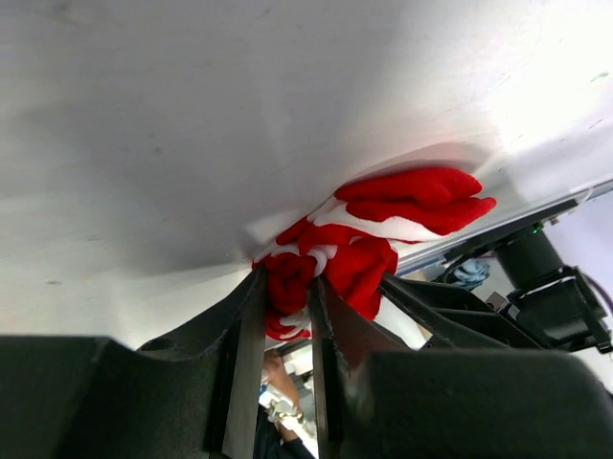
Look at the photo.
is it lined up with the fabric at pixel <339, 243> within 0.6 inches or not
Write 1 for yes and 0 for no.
0
